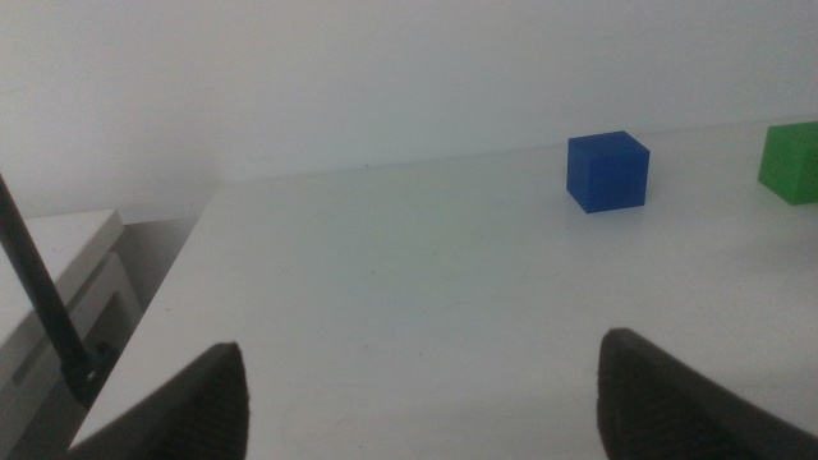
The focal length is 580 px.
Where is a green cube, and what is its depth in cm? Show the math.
Location: (793, 162)
Edge pixels: (787, 124), (787, 202)
Size in pixels = 202 - 124 = 78 px
Physical size ~ 6.7 cm
Depth = focal length * physical size / size in pixels = 580 * 6.7 / 78 = 49.8 cm
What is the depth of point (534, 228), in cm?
49.9
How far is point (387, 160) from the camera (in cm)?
64.9
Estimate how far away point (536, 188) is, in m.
0.56
